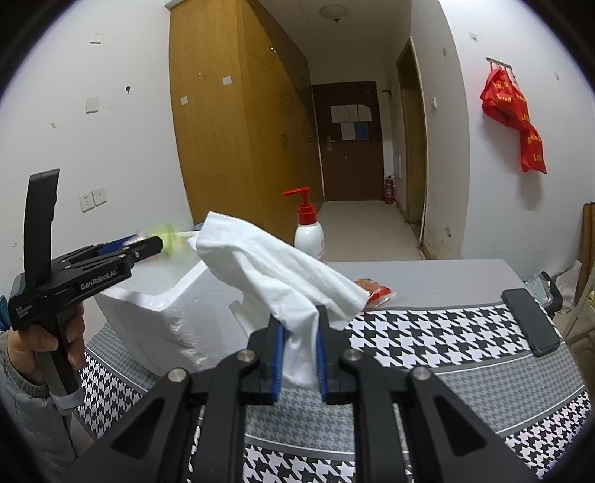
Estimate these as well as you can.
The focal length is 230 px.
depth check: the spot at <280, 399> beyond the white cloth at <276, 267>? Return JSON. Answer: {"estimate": true}
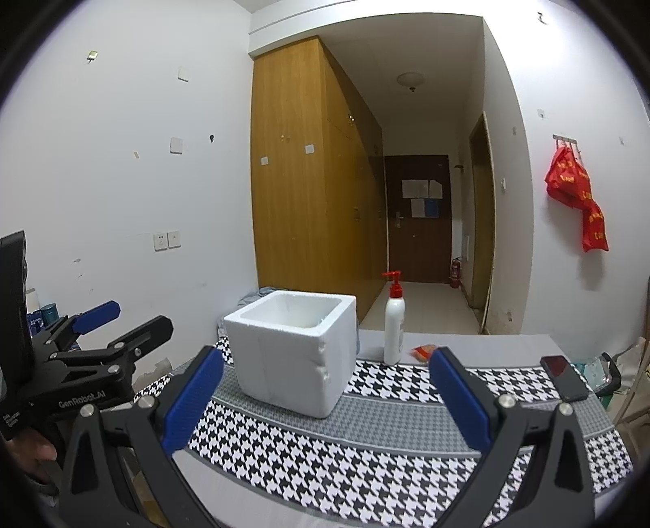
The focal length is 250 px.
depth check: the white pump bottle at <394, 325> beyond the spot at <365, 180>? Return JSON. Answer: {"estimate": false}
